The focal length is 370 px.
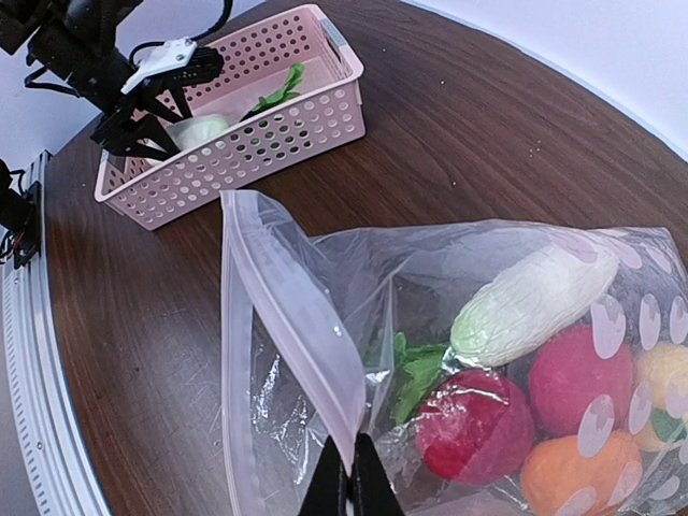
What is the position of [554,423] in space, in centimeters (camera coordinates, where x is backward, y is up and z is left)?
(-18.4, -10.3, -12.6)

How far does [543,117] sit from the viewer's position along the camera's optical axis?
34.0cm

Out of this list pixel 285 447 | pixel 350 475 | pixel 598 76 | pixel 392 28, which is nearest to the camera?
pixel 350 475

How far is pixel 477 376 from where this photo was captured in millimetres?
199

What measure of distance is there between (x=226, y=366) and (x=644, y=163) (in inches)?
17.99

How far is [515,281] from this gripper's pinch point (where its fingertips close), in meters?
0.160

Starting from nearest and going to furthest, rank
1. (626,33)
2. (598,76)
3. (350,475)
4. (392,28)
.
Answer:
1. (350,475)
2. (626,33)
3. (598,76)
4. (392,28)

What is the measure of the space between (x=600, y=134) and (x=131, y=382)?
21.60 inches

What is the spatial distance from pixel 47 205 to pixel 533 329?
0.702 meters

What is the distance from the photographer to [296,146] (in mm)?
349

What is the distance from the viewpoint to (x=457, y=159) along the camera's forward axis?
1.100ft

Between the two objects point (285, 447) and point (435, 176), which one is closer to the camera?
point (285, 447)

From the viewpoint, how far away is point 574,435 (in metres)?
0.178

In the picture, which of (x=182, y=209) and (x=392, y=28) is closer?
(x=182, y=209)

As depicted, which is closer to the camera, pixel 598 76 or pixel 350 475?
pixel 350 475

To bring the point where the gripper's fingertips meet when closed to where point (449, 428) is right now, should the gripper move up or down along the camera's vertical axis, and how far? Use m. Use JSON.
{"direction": "down", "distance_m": 0.047}

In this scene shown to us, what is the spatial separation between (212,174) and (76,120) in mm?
531

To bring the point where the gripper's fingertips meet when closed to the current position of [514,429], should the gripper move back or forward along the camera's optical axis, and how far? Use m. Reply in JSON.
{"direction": "forward", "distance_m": 0.093}

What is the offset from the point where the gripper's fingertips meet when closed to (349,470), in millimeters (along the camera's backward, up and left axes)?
(17, 5, 2)

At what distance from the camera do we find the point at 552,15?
340mm

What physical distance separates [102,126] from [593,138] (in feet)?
1.633

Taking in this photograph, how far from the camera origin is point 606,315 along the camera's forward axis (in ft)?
0.690

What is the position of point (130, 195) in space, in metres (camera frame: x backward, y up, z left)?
(-0.314, 0.060, 0.217)

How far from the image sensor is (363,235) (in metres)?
0.316

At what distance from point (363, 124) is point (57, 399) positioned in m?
0.466

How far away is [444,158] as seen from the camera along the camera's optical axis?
13.33 inches

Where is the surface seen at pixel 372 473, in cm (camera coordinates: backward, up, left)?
(-7.1, -4.8, -0.5)
